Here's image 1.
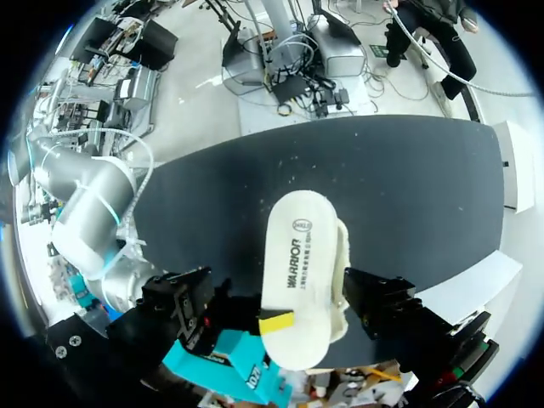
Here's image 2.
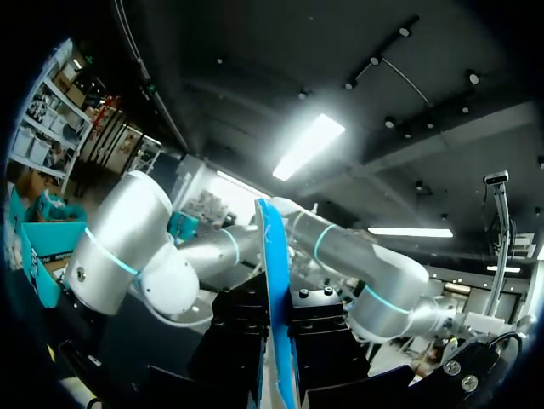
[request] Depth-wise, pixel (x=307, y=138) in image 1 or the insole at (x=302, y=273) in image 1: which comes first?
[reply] insole at (x=302, y=273) in image 1
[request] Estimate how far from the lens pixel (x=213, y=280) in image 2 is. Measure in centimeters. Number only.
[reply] 132.4
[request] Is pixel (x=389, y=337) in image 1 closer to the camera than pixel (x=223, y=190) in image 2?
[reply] Yes.
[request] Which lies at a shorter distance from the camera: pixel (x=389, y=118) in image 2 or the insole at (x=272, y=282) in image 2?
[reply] insole at (x=272, y=282) in image 2
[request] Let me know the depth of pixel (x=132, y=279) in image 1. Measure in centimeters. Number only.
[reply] 16.1
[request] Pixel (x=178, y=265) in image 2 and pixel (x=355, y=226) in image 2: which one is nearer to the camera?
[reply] pixel (x=178, y=265) in image 2
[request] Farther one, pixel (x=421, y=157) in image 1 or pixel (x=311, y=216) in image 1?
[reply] pixel (x=421, y=157) in image 1
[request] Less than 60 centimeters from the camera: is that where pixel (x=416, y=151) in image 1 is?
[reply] Yes.
